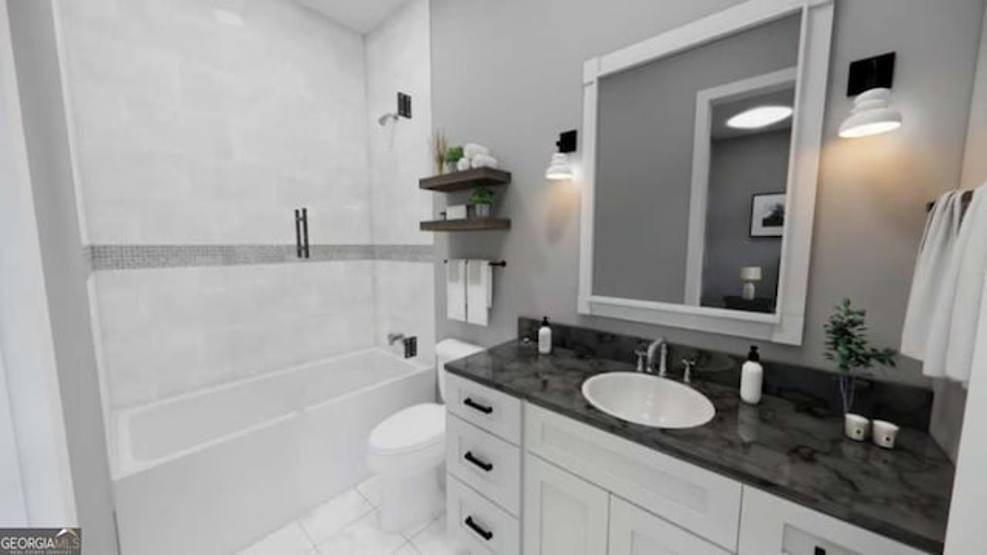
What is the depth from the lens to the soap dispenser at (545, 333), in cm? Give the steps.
Opposite edges: (545, 316), (544, 355)
Physical size parallel to the image plane ≈ 18.4 cm
Size in pixels = √((545 − 544)² + (355 − 316)²) = 39 px
Focal length ≈ 340 px
Distance from the camera = focal length × physical size / size in pixels = 340 × 18.4 / 39 = 160.4 cm
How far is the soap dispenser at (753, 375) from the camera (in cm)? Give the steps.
Opposite edges: (754, 345), (749, 404)
Physical size parallel to the image plane ≈ 19.2 cm
Size in pixels = √((754 − 749)² + (404 − 345)²) = 59 px
Distance from the camera = focal length × physical size / size in pixels = 340 × 19.2 / 59 = 110.6 cm
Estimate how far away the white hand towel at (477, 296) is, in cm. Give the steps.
Opposite edges: (480, 259), (477, 325)
Physical size parallel to the image plane ≈ 37.5 cm
Size in pixels = √((480 − 477)² + (325 − 259)²) = 66 px
Distance from the camera = focal length × physical size / size in pixels = 340 × 37.5 / 66 = 193.2 cm
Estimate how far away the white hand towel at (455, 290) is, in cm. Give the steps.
Opposite edges: (455, 258), (455, 320)
Physical size parallel to the image plane ≈ 37.5 cm
Size in pixels = 320 − 258 = 62 px
Distance from the camera = focal length × physical size / size in pixels = 340 × 37.5 / 62 = 205.6 cm
